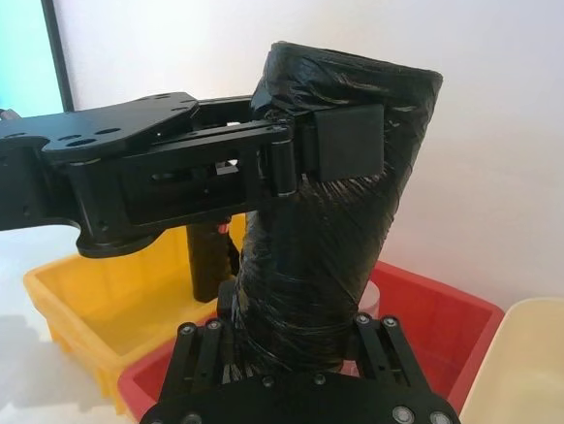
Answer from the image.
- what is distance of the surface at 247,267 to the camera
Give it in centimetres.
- 13.6 centimeters.
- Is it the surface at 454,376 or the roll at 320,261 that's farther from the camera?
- The surface at 454,376.
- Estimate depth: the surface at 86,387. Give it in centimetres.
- 31.4 centimeters.
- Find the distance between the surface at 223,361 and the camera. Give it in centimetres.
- 13.5 centimeters.
